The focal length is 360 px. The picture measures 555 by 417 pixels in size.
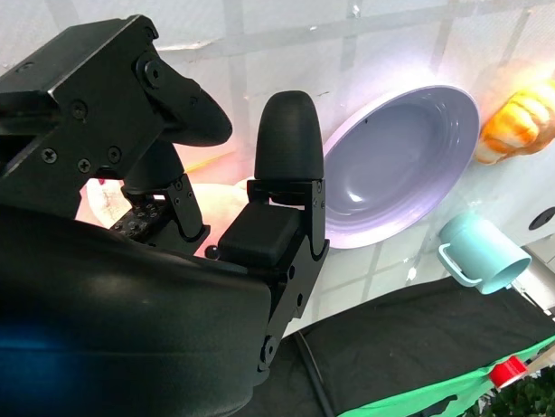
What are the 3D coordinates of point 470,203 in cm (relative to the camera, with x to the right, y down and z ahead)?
(27.4, -0.6, 50.3)

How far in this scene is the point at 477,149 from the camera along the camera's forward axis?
0.403 metres

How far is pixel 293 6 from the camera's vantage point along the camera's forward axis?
0.764 ft

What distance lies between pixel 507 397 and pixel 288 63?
136.47 inches

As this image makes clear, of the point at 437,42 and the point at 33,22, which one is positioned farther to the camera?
the point at 437,42

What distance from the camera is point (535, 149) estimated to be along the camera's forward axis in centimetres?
37.8

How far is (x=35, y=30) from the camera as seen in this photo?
0.611 feet

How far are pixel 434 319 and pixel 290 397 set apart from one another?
408 mm

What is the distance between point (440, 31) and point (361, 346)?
0.754 meters

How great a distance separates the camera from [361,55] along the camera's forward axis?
10.99 inches

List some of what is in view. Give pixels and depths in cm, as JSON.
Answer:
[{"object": "plate", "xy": [402, 168], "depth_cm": 38.5}]

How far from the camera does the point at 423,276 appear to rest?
612 millimetres

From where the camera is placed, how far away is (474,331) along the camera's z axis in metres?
0.884

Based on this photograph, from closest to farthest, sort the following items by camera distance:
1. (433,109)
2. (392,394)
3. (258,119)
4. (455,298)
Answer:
1. (258,119)
2. (433,109)
3. (392,394)
4. (455,298)

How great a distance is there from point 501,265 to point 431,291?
0.543 meters

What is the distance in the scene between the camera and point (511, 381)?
34.62 inches

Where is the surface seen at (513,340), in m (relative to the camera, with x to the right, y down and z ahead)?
(0.585, 0.327, 0.871)

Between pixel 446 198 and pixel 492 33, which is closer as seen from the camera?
pixel 492 33
